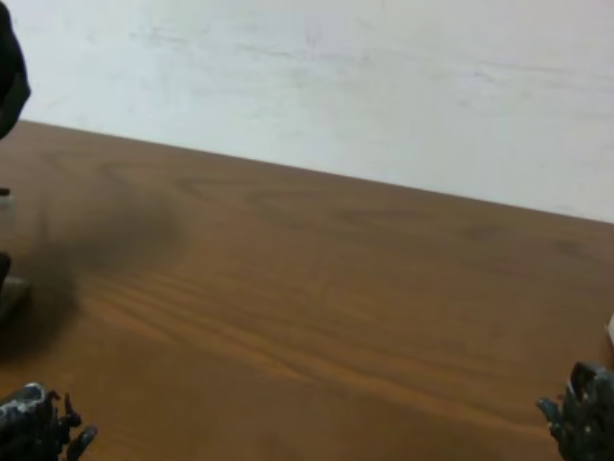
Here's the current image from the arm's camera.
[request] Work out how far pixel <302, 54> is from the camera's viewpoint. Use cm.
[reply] 55.8 centimetres
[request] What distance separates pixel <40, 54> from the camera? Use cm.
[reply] 66.2 centimetres
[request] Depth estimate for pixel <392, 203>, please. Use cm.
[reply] 54.8 centimetres
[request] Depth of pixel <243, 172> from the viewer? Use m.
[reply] 0.603 metres
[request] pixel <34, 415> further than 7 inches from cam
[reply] no
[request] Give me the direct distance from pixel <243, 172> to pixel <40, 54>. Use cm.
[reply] 32.9 centimetres
